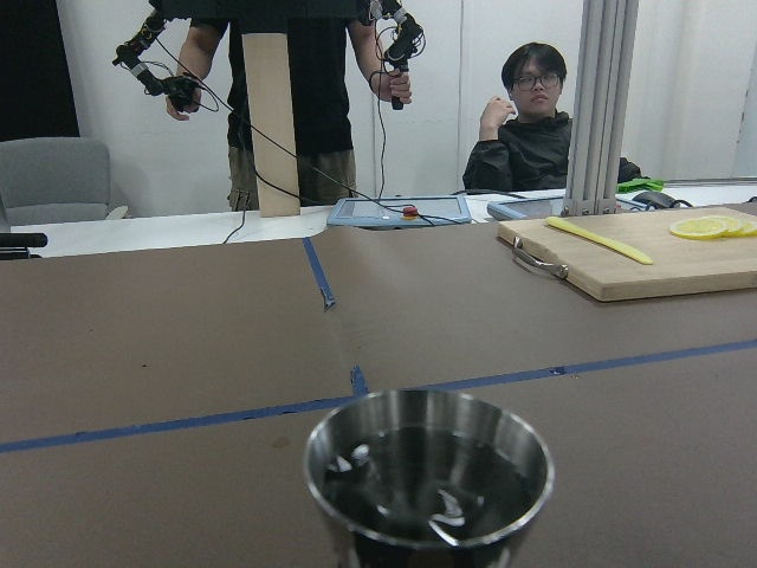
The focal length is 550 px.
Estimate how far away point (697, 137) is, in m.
2.448
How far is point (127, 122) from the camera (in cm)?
233.8
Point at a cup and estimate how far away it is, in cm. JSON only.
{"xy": [424, 478], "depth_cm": 22.2}
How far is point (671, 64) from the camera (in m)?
2.509
